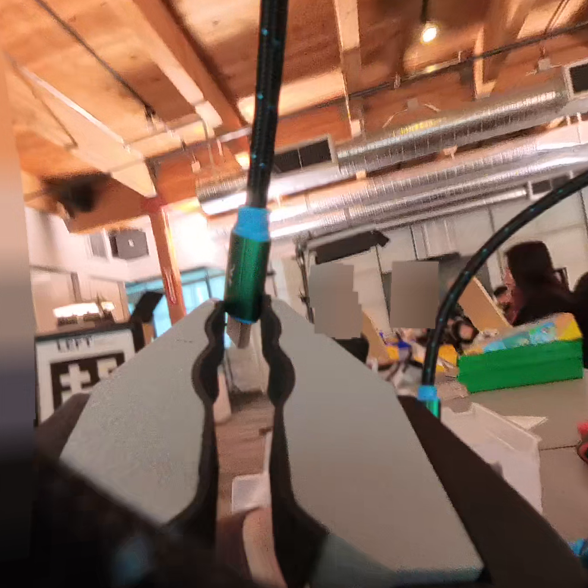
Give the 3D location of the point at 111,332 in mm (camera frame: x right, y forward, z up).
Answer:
(-398, 982, -92)

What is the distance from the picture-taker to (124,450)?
7.6cm

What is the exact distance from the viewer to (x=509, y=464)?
0.428 m

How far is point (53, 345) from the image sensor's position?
0.939 metres

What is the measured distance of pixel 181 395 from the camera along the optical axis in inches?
3.57

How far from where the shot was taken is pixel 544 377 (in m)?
1.266

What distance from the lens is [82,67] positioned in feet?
12.716

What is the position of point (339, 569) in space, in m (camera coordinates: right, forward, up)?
(0.006, 0.064, -0.039)

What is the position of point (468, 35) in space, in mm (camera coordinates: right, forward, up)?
(1522, 4891, 2281)

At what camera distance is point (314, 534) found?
6.6 centimetres

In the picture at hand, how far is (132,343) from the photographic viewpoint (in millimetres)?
982

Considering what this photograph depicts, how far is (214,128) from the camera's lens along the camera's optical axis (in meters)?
4.702
